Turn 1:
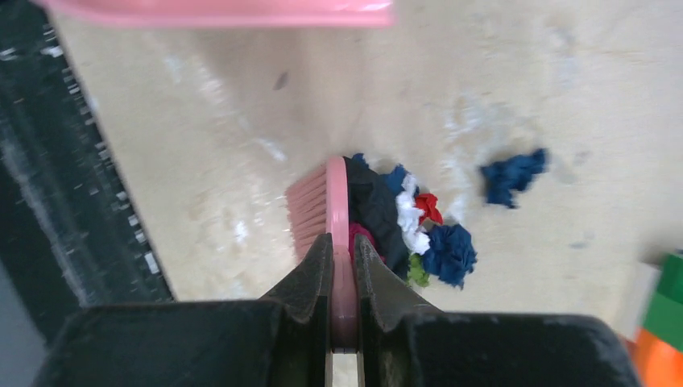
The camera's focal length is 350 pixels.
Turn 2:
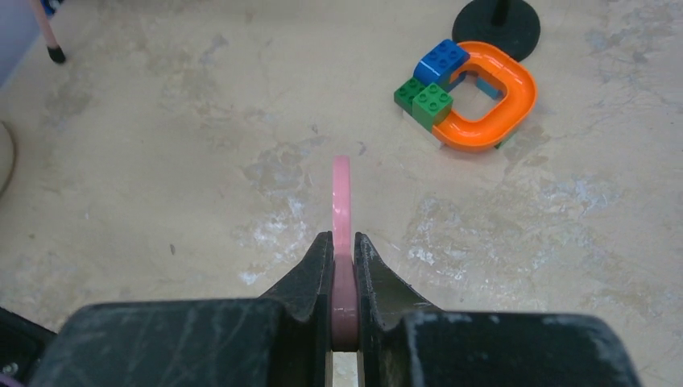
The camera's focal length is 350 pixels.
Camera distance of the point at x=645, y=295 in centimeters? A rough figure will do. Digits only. 34
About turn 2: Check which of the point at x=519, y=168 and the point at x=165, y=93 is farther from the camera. point at x=165, y=93
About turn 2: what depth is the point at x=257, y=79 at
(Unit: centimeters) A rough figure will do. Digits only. 50
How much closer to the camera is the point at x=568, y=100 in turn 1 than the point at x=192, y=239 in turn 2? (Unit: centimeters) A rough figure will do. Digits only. 18
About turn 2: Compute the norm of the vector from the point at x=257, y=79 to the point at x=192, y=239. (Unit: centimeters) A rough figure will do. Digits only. 24
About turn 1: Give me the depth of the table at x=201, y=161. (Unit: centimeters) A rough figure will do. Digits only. 27
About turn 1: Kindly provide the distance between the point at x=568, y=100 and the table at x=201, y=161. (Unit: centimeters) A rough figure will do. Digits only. 28
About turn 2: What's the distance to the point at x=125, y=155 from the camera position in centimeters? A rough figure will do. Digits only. 50
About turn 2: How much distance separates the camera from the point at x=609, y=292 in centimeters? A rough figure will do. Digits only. 35
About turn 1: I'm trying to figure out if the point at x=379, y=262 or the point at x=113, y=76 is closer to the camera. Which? point at x=379, y=262
